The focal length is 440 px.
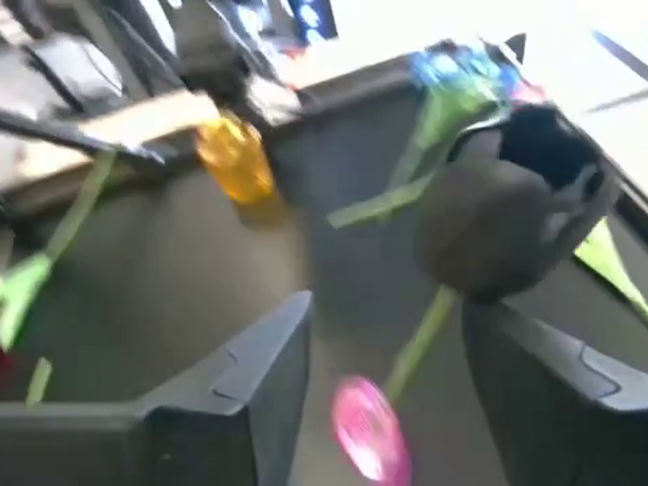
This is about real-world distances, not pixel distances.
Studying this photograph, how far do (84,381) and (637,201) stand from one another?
59.1 centimetres

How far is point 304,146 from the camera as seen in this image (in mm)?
613

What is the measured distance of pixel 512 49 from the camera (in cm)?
59.8

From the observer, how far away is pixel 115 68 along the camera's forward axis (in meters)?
1.561

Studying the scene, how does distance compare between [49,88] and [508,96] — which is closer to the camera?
[508,96]

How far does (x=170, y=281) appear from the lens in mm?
523

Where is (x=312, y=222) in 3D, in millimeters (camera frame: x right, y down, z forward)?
(-13, -25, 527)

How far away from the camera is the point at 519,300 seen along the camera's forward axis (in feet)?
1.336

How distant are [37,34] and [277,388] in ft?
6.113

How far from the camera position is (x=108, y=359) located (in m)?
0.477

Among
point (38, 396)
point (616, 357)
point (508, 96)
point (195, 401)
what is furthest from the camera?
point (508, 96)

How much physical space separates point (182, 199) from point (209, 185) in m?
0.040

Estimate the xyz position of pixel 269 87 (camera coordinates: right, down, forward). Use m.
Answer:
(-0.075, -0.217, 0.616)

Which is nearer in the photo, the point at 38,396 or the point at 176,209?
the point at 38,396

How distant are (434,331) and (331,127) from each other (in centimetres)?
34.1

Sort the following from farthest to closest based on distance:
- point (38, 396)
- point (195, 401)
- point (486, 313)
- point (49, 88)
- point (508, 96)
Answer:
point (49, 88)
point (508, 96)
point (38, 396)
point (486, 313)
point (195, 401)

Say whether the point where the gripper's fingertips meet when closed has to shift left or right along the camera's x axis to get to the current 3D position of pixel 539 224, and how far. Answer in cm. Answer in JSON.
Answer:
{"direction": "right", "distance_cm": 2.8}

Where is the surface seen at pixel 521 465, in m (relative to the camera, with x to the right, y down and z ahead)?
(0.036, 0.040, 0.076)

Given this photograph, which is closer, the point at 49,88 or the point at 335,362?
the point at 335,362

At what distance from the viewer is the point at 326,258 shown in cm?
49.0

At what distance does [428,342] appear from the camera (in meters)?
0.403

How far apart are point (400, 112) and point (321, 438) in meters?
0.434

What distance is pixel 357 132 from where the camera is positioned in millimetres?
605

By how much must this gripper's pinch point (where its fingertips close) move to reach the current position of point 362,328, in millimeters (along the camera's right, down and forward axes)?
(19, 66, 320)

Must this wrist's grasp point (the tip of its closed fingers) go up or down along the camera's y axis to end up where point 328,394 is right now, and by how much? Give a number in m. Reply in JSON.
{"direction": "down", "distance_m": 0.119}

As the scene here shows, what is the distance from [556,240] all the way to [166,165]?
1.997ft

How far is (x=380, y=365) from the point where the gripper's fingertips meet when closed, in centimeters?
31.1
